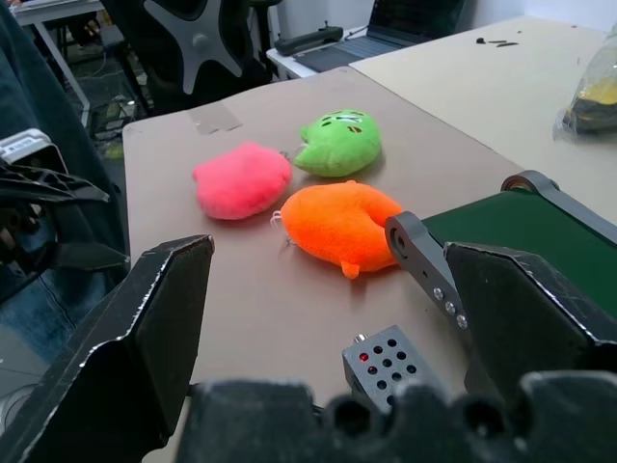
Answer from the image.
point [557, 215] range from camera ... 254 millimetres
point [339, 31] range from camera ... 1153 millimetres
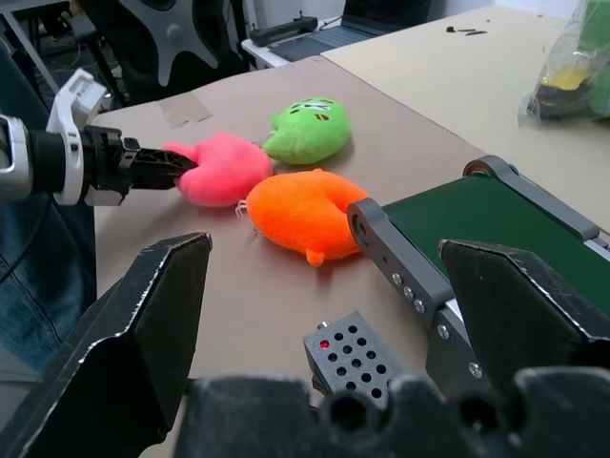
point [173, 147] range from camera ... 374 millimetres
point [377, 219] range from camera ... 247 millimetres
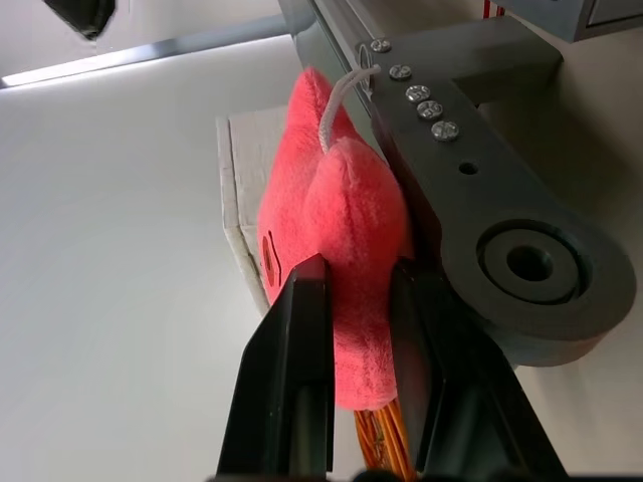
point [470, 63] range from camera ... 135 millimetres
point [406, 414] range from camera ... 81 millimetres
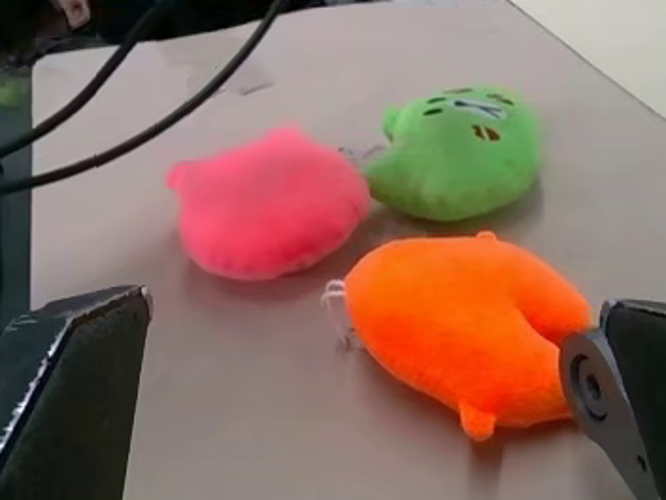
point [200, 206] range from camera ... 363 millimetres
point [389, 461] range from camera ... 292 millimetres
